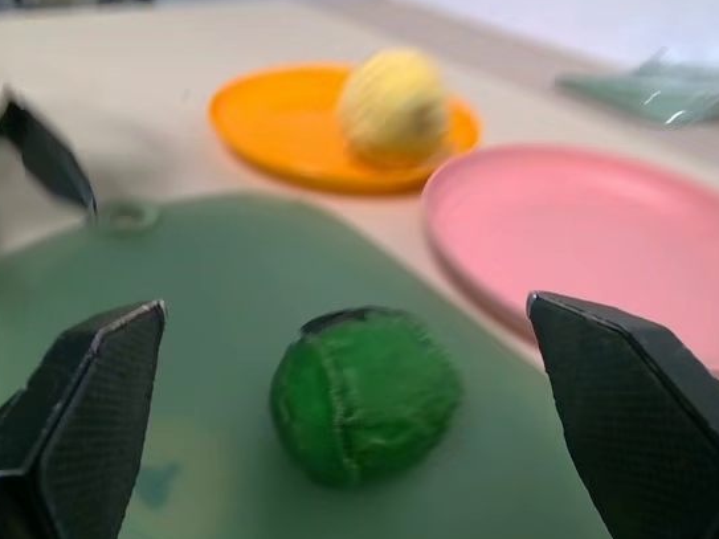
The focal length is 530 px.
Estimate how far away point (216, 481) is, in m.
0.175
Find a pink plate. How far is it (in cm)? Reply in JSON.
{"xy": [505, 212], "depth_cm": 31.3}
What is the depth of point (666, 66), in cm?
52.0
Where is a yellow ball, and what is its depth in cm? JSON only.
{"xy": [393, 106], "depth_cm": 31.5}
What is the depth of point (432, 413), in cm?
16.0
